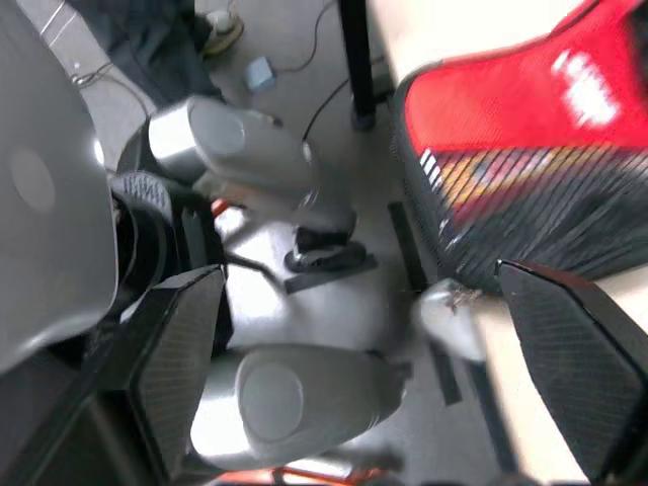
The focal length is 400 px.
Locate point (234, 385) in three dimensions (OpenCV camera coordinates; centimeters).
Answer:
(-6.0, 10.1, 28.3)

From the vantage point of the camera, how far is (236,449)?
0.905 feet

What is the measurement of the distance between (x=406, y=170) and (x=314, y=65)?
3.225ft

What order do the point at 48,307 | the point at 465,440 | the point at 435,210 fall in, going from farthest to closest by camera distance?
the point at 465,440
the point at 435,210
the point at 48,307

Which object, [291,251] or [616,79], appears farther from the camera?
[291,251]

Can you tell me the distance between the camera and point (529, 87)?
0.197 meters

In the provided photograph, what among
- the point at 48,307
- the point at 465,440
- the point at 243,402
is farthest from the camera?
the point at 465,440

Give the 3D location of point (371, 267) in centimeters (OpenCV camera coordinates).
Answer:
(12.0, 5.7, 93.1)

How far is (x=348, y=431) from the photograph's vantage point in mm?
385

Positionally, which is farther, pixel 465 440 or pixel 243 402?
pixel 465 440

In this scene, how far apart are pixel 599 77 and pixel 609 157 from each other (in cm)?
4.0

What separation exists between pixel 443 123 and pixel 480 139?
0.79 inches

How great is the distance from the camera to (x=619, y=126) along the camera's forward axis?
0.185 metres

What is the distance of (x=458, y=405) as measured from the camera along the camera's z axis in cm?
80.9

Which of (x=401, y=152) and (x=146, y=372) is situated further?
(x=401, y=152)

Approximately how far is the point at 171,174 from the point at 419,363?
0.692 meters

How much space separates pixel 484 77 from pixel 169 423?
0.213 m

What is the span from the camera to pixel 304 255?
2.909ft

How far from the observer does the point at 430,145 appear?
20.4 centimetres

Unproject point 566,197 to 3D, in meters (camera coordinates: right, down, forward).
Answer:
(0.117, -0.022, 0.188)

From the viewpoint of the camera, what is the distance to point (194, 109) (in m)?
0.358

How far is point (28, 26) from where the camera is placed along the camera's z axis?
15.3cm
